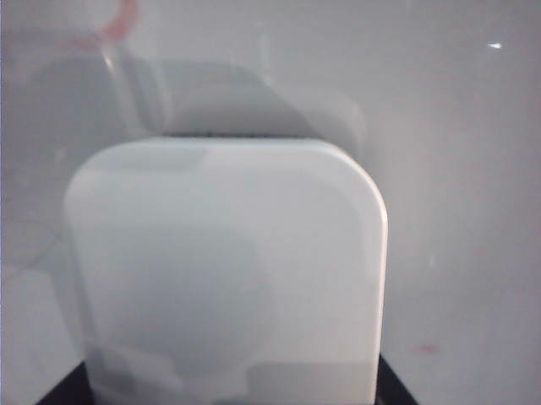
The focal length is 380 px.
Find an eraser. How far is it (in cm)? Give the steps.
Position in the image: (227, 271)
Endpoints: (79, 271), (385, 271)
Span in pixels = 385 - 79 = 306 px
Real span ≈ 6.3 cm
Depth = focal length × real span / span in pixels = 380 × 6.3 / 306 = 7.8 cm
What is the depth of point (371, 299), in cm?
8.1
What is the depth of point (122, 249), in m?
0.079
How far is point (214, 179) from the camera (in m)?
0.077
